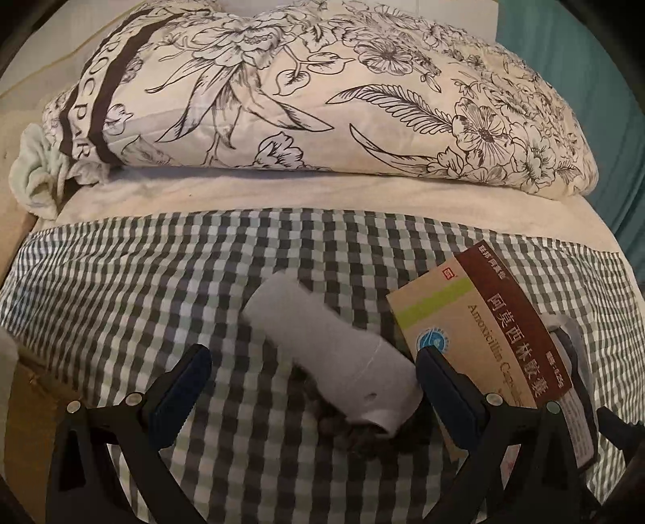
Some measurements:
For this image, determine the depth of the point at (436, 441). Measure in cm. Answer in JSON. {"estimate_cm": 10.7}
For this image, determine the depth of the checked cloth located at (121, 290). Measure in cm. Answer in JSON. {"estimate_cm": 17.1}
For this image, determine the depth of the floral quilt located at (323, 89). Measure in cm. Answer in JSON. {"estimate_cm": 18.5}
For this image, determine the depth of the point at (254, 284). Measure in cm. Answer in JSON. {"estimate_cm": 17.4}
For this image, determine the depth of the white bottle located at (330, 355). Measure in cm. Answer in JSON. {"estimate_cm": 10.8}
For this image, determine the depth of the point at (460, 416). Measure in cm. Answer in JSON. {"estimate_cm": 6.5}
